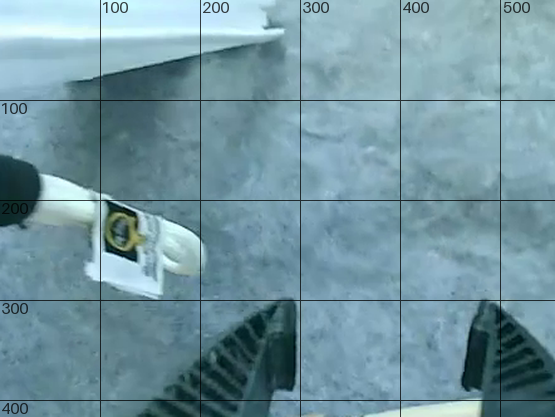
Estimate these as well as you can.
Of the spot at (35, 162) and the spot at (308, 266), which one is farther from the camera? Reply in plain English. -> Of the pair the spot at (308, 266) and the spot at (35, 162), the one farther out is the spot at (35, 162).
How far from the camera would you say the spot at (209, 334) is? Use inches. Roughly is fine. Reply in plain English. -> By my estimate, the spot at (209, 334) is 10 in from the camera.
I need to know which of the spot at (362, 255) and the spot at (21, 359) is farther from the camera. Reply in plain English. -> Of the spot at (362, 255) and the spot at (21, 359), the one sitting further away is the spot at (21, 359).
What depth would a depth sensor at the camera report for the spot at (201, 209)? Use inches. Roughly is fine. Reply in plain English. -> The depth of the spot at (201, 209) is 11 in.
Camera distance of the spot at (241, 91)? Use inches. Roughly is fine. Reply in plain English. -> The image puts the spot at (241, 91) at a depth of 11 in.
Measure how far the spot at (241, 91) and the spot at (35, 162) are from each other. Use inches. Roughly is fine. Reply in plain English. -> The distance separating the spot at (241, 91) and the spot at (35, 162) is roughly 5 in.
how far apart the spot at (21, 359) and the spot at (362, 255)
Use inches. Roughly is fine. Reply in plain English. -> The real-world distance between the spot at (21, 359) and the spot at (362, 255) is approximately 7 in.
